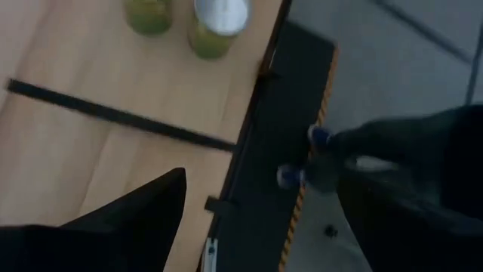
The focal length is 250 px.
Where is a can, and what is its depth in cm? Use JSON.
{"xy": [148, 13], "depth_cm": 29.2}
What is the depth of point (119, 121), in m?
0.22
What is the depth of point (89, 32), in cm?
36.9
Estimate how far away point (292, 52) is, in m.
1.28
